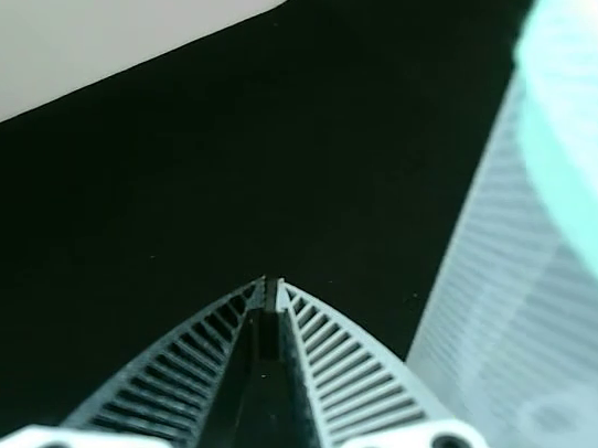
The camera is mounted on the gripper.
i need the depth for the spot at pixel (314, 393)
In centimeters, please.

Approximately 9.5 cm.

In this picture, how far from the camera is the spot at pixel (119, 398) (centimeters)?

Approximately 9.2 cm.

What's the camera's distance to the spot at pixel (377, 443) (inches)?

Approximately 3.0 in.

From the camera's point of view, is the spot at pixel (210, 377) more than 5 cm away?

Yep.

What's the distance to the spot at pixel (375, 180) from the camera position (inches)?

Approximately 13.0 in.

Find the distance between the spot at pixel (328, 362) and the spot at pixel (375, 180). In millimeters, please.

Approximately 240 mm.

